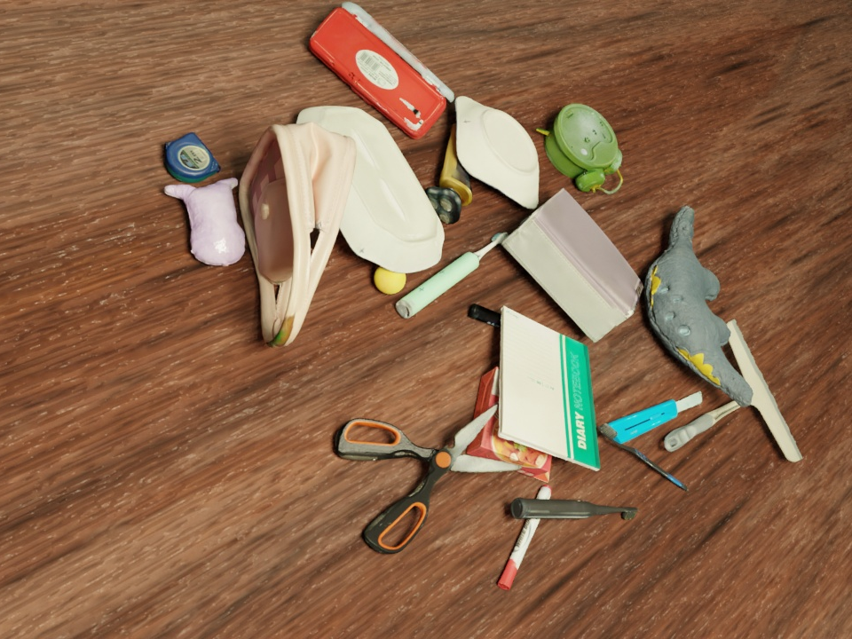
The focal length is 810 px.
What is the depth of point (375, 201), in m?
1.04
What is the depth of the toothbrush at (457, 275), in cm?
110.8
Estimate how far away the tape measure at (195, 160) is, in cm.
96.3
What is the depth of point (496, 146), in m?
1.18
